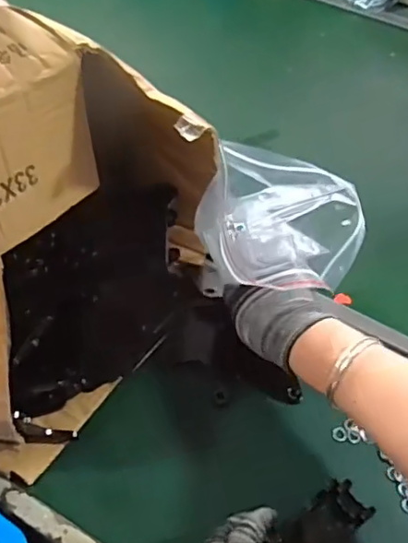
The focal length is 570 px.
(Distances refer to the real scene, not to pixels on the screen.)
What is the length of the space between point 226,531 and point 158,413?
13.3cm

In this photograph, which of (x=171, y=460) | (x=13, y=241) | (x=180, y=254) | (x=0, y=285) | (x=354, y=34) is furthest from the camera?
(x=354, y=34)

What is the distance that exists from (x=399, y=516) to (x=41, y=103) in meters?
0.431

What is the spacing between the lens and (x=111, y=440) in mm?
513

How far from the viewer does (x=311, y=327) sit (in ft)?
1.523

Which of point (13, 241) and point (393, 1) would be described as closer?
point (13, 241)

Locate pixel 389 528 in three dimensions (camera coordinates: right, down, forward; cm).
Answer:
(15.1, 20.9, 46.7)

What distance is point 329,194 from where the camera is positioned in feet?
1.583

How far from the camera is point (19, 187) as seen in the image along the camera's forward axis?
1.418 ft

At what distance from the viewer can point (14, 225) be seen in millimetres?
438

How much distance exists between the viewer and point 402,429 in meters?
0.389

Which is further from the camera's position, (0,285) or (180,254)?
(180,254)

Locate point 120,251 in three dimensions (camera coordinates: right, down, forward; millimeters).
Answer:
(-77, -19, 536)

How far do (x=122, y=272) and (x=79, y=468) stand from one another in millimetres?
174

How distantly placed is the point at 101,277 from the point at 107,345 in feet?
0.202

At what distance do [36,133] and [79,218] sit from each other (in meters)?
0.110

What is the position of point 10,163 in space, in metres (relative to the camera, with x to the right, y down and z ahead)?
(-0.138, -0.078, 0.416)

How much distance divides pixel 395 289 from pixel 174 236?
9.91 inches

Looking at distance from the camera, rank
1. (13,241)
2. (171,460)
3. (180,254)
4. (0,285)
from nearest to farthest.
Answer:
(0,285) < (13,241) < (171,460) < (180,254)

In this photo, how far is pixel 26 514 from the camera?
47.2 centimetres

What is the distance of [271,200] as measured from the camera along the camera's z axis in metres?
0.501

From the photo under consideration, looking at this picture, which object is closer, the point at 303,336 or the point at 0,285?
the point at 0,285

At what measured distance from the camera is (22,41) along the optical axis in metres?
0.415
